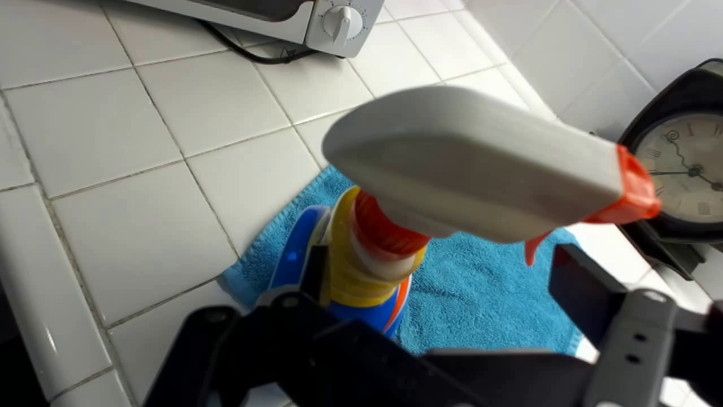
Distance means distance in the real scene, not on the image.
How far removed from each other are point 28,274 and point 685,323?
363 mm

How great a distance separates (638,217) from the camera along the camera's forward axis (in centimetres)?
11.3

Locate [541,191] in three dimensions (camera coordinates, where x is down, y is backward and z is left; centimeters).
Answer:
(-0.4, -10.6, -4.5)

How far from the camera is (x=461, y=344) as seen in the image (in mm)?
376

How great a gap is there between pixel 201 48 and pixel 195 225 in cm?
20.1

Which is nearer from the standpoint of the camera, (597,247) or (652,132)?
(652,132)

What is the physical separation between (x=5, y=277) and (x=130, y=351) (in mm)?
96

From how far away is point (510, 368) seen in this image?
0.298ft

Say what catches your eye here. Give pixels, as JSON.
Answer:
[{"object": "red trigger", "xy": [534, 243]}]

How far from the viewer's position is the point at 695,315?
0.115m

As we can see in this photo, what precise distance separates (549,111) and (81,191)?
0.575 m

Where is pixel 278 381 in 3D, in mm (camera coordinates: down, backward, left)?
(50, -118, 24)

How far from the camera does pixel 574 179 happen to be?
0.104 m

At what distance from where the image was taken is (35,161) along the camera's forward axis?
0.321 meters

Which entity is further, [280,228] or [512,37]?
[512,37]

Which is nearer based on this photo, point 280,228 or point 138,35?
point 280,228

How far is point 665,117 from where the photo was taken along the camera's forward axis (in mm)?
455

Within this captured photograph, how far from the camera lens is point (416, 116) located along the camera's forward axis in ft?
0.339
